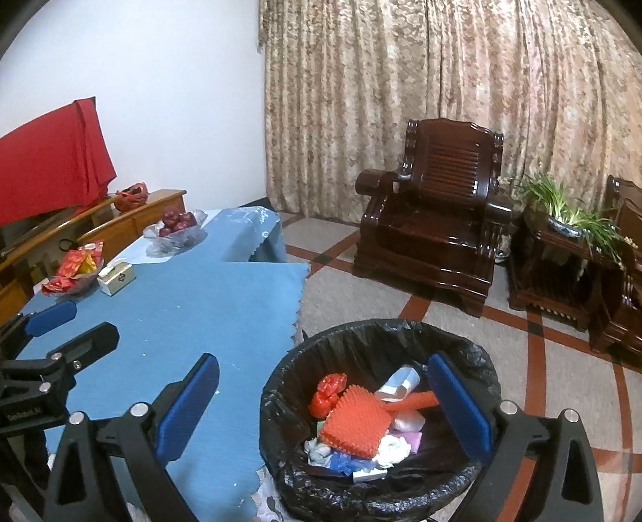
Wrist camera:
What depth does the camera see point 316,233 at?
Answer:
224.8 centimetres
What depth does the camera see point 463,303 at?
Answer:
128.9 centimetres
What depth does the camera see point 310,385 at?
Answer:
40.1 centimetres
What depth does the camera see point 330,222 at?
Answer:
248.1 centimetres
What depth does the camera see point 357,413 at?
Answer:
36.4 centimetres
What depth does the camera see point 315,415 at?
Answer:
37.9 centimetres
